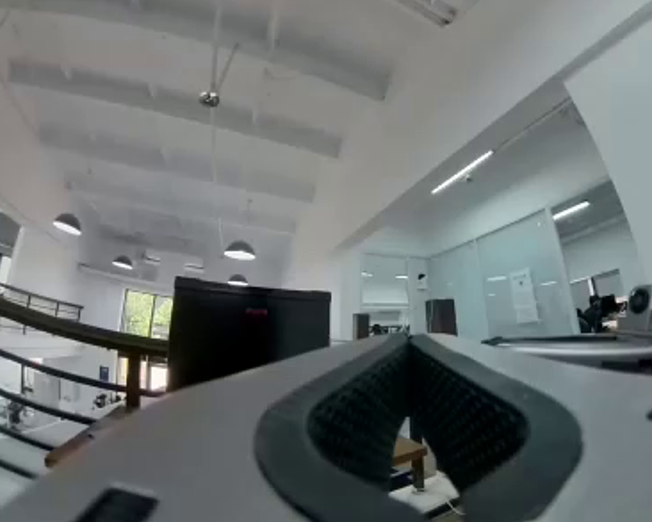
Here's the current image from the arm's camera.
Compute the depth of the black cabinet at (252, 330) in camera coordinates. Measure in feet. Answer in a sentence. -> In camera coordinates, the black cabinet at (252, 330) has a depth of 2.4 feet.
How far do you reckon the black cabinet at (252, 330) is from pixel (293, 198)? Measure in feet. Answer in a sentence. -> The Euclidean distance from the black cabinet at (252, 330) to pixel (293, 198) measures 15.4 feet.
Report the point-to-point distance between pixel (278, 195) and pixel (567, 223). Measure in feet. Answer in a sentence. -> The Euclidean distance from pixel (278, 195) to pixel (567, 223) measures 16.4 feet.
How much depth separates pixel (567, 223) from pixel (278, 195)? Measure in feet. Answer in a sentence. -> The camera's distance to pixel (278, 195) is greater than its distance to pixel (567, 223) by 7.3 feet.
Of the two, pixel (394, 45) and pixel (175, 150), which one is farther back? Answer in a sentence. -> Measured from the camera, the farther of pixel (394, 45) and pixel (175, 150) is pixel (175, 150).
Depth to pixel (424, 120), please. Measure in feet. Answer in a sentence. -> In this image, the depth of pixel (424, 120) is roughly 6.4 feet.
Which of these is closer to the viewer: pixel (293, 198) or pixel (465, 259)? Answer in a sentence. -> Out of pixel (293, 198) and pixel (465, 259), closest to the camera is pixel (465, 259).
